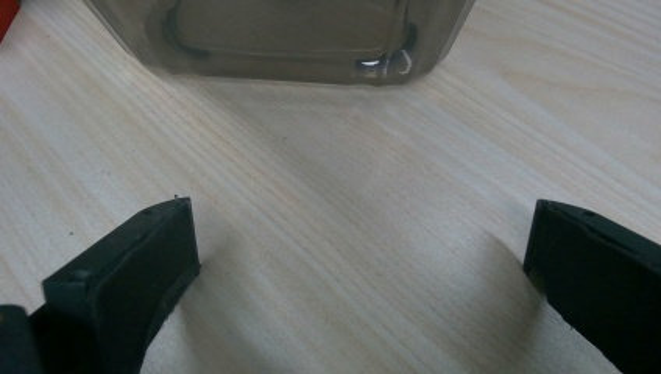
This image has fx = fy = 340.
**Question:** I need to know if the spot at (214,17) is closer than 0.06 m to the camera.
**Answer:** No.

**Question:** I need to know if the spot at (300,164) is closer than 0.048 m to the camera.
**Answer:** No.

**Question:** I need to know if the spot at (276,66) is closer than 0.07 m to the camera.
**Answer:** No.

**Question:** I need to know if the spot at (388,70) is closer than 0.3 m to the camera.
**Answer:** Yes.

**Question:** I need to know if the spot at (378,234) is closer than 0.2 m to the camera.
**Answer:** Yes.

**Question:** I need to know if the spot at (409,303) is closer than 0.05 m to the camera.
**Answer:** No.

